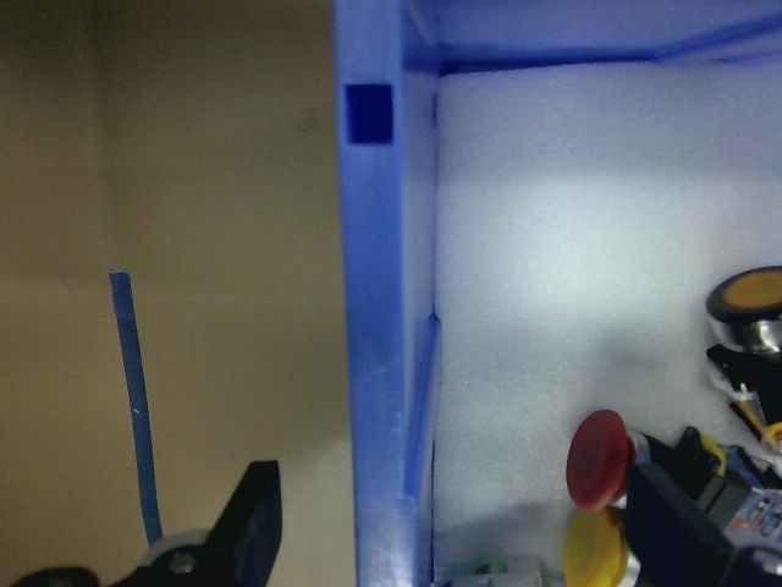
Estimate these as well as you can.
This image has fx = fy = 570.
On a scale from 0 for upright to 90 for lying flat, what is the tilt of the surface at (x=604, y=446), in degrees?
12
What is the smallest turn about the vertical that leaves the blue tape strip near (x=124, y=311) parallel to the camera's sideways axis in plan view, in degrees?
89
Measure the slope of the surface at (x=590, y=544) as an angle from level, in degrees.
82
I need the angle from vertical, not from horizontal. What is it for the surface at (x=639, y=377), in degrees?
87
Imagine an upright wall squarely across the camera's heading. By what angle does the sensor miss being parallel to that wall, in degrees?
72
